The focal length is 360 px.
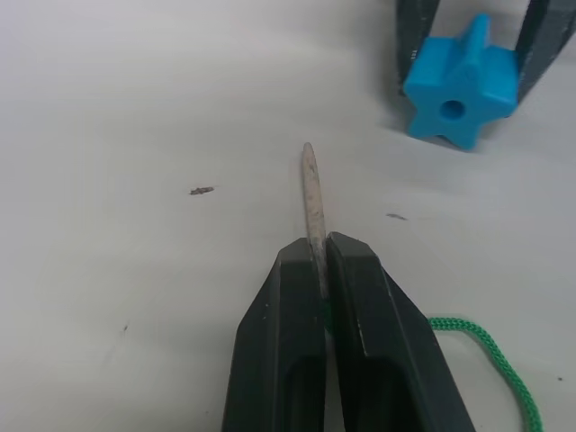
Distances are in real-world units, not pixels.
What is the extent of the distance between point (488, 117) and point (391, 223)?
0.05 meters

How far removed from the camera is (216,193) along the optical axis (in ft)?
0.38

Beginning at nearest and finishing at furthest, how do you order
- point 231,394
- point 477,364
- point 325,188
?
point 231,394 < point 477,364 < point 325,188

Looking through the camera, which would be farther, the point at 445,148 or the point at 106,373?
the point at 445,148

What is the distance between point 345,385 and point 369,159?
0.07m

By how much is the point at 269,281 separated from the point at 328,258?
2.3 centimetres

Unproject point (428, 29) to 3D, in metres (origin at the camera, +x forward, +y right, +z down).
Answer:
(0.118, 0.048, -0.063)

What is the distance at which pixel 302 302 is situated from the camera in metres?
0.07

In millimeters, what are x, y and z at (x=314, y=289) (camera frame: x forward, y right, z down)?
(69, 5, 14)

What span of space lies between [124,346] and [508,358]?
0.325ft

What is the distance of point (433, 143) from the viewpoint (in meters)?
0.12

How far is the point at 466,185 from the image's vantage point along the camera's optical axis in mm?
114

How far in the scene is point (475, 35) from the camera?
0.10 m

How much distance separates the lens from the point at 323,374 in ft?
0.20

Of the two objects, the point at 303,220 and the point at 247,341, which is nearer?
the point at 247,341

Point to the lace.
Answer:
(496, 354)

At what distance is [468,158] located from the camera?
119 mm

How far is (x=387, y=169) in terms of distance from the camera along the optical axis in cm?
11.8
